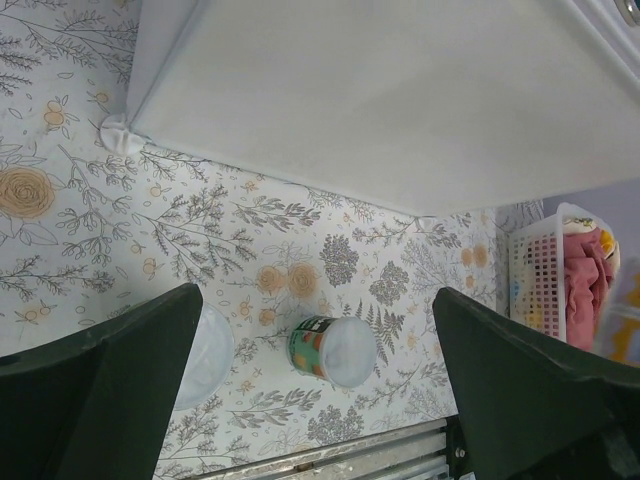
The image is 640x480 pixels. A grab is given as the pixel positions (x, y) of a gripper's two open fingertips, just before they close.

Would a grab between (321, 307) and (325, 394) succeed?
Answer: Yes

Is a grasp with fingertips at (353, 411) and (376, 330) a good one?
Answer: No

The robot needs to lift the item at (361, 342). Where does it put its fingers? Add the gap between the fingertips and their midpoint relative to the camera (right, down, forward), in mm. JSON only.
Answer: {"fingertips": [[324, 394], [338, 305]], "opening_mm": 90, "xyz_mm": [10, 106, 399]}

